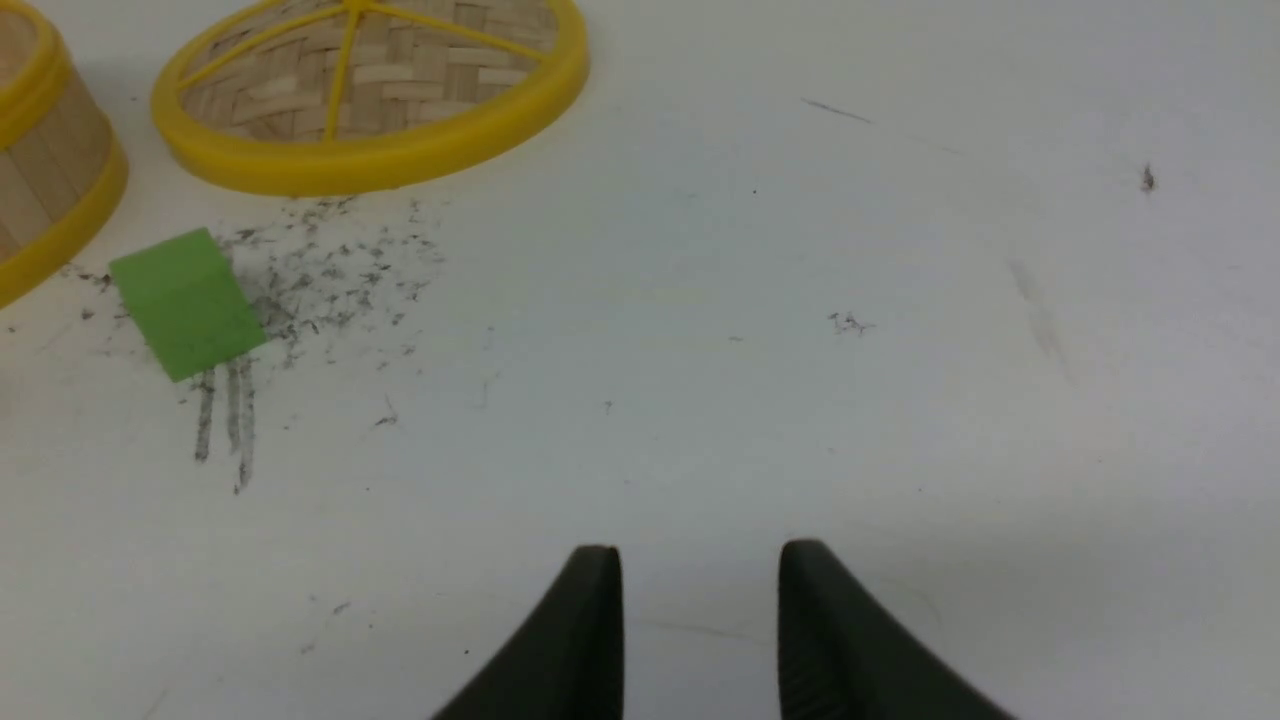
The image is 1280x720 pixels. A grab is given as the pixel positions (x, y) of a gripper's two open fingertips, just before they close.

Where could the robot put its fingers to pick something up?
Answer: [[118, 355], [275, 289]]

